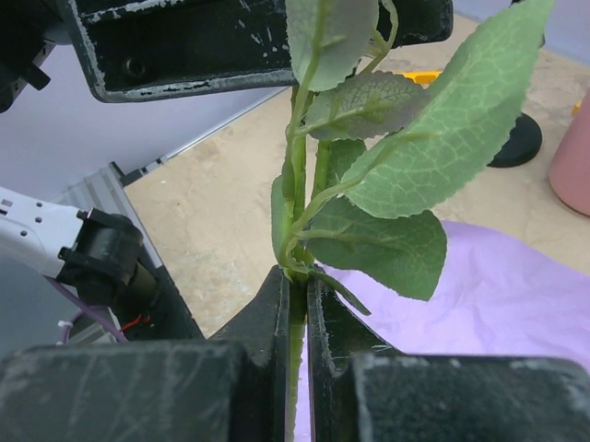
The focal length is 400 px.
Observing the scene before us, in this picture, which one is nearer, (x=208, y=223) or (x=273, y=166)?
(x=208, y=223)

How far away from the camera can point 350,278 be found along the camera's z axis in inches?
18.85

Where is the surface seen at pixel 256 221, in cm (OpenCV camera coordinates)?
(-5.4, 0.1, 57.4)

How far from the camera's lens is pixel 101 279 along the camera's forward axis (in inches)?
16.29

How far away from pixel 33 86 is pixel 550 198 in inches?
21.37

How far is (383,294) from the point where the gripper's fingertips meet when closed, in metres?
0.333

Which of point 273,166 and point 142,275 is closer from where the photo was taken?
point 142,275

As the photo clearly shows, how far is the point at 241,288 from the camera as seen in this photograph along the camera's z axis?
51.4 cm

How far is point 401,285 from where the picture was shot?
0.105 metres

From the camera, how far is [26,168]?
2.083 feet

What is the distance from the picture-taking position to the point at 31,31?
21.5 centimetres

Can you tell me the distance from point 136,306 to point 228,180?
0.784 ft

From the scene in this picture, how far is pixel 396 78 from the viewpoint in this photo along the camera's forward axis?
0.089 meters

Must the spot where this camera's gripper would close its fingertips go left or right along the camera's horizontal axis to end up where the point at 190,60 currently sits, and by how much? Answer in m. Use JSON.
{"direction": "left", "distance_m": 0.032}

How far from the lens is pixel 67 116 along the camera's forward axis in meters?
0.621

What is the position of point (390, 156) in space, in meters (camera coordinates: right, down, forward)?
(0.021, -0.014, 0.086)

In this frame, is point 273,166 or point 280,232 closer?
point 280,232

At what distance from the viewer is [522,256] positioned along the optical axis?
1.488 ft

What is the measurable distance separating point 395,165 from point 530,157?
543 millimetres

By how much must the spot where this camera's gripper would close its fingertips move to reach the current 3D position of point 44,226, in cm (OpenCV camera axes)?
(-24.5, -2.3, 24.4)

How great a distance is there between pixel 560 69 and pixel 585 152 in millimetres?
286

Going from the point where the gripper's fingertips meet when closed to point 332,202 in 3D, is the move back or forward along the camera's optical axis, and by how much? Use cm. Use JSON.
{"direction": "back", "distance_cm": 4.0}

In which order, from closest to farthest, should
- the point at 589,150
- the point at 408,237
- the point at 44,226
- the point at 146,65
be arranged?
the point at 408,237, the point at 146,65, the point at 44,226, the point at 589,150

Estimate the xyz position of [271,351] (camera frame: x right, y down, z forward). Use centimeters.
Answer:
(-0.4, 2.4, 7.2)

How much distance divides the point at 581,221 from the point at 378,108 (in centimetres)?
49.9

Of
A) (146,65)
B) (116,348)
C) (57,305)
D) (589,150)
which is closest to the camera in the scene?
(116,348)

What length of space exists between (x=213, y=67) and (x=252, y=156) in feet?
1.795
